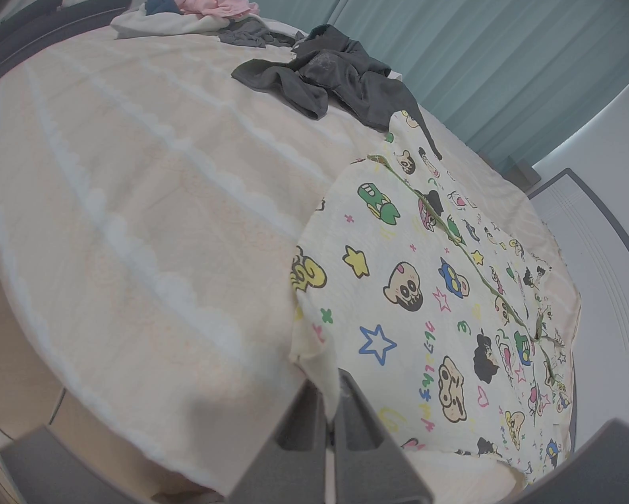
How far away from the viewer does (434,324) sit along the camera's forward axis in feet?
0.443

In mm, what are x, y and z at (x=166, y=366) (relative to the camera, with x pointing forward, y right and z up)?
(76, -70, -52)

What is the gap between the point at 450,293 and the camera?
164 mm

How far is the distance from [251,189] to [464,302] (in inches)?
8.51

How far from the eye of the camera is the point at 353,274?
0.124m

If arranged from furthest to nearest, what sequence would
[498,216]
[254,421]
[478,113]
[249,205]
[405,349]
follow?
[478,113]
[498,216]
[249,205]
[405,349]
[254,421]

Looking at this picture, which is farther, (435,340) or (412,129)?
(412,129)

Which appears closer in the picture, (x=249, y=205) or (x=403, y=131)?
(x=249, y=205)

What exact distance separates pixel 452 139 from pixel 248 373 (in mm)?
1118

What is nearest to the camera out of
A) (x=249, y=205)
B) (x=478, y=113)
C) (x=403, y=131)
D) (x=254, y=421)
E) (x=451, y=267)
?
(x=254, y=421)

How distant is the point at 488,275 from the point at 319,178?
0.813 feet

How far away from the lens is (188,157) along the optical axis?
0.135m

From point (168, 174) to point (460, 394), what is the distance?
0.263 meters

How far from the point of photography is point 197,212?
11.8cm

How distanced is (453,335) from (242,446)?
0.166 m

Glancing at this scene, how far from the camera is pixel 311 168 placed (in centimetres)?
18.5

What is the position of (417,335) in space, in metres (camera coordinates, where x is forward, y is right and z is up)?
(0.123, 0.070, -0.056)

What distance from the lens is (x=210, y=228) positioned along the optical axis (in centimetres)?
11.7

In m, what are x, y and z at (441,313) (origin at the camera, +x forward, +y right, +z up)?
(0.146, 0.104, -0.050)

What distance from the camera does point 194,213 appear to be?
0.385ft

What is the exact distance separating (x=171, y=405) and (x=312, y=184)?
0.578 feet

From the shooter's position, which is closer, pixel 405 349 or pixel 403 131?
pixel 405 349

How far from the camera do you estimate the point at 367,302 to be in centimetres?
11.9
